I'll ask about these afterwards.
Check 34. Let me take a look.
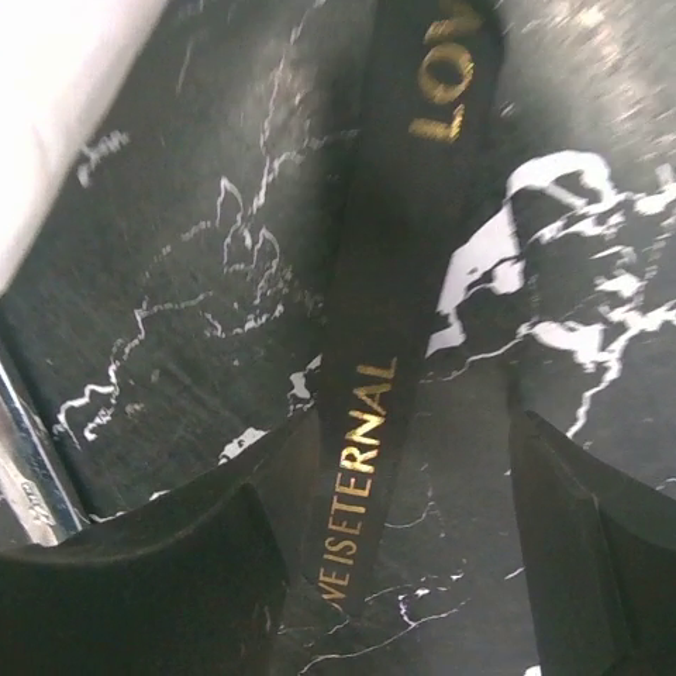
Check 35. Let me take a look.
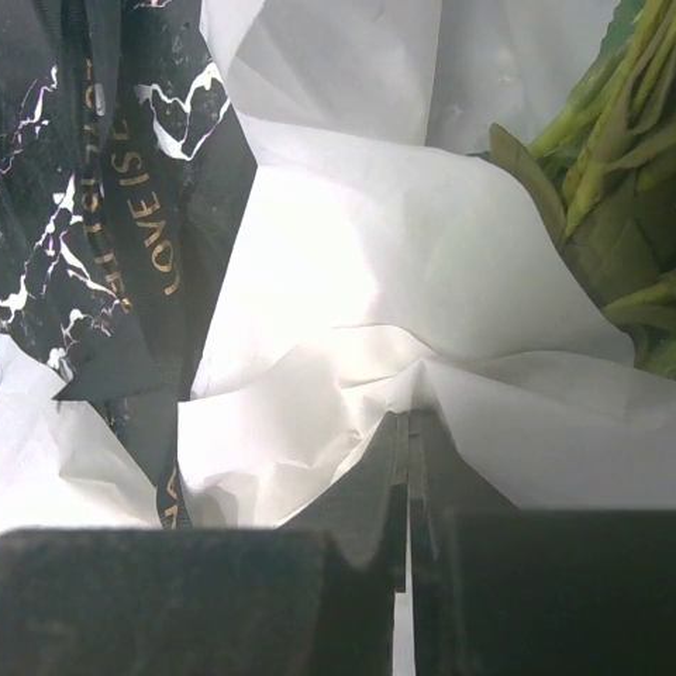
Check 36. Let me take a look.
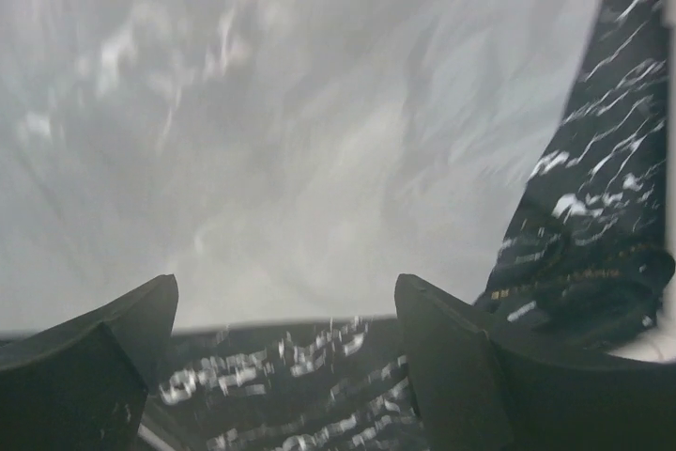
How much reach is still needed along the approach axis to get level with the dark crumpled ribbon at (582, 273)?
Around 0.134 m forward.
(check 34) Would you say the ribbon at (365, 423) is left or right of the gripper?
I'm going with left.
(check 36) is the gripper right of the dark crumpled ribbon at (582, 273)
No.
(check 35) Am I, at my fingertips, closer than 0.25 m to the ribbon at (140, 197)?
Yes.
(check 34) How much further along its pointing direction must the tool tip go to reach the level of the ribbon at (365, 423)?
About 0.007 m along the axis.
